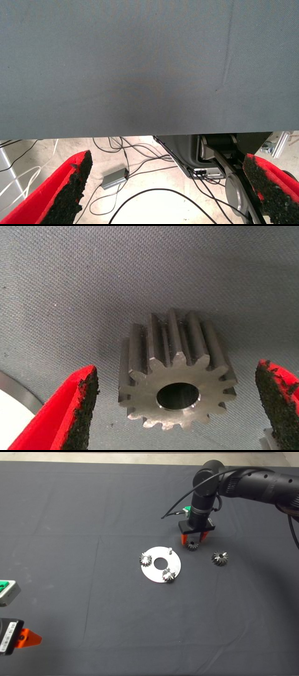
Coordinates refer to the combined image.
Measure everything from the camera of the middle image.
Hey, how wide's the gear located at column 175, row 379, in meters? 0.038
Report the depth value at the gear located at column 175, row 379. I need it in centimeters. 8.3
